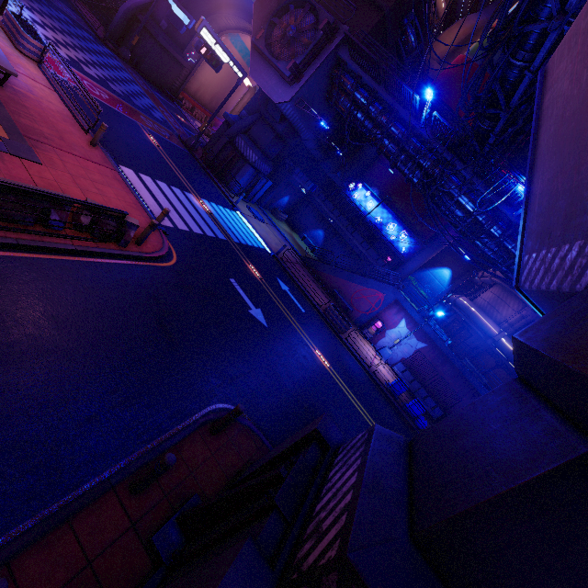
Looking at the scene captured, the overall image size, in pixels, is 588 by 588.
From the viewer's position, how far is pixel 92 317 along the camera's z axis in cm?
704

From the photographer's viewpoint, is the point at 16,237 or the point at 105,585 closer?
the point at 105,585

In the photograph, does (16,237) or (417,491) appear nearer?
(417,491)

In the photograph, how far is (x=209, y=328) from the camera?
10.2 meters

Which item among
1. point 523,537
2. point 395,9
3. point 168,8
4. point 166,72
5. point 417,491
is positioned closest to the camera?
point 523,537

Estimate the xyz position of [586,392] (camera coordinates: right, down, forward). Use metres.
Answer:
(2.59, 0.87, 2.60)

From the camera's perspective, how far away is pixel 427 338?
80.1ft

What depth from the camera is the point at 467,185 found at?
1827 cm

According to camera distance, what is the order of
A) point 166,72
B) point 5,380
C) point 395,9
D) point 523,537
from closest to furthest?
point 523,537 → point 5,380 → point 395,9 → point 166,72

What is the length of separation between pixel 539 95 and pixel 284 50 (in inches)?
738

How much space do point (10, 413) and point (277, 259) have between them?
18.1m

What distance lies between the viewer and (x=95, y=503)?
460cm

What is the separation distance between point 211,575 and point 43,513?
3.11 meters

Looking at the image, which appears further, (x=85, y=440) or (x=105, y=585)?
(x=85, y=440)

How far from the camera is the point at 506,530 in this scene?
2688 mm

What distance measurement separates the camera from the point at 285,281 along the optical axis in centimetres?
2009

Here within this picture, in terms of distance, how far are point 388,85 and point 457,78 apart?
954 inches

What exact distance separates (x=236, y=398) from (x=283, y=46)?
22.1m

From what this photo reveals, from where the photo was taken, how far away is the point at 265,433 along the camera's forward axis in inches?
346

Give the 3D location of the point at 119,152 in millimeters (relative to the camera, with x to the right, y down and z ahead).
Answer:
(-8480, -6869, 14320)

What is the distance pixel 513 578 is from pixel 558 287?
14.2ft

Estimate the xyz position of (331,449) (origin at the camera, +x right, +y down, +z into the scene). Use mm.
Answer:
(688, 2880, 5438)

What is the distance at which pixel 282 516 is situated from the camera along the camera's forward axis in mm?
3869
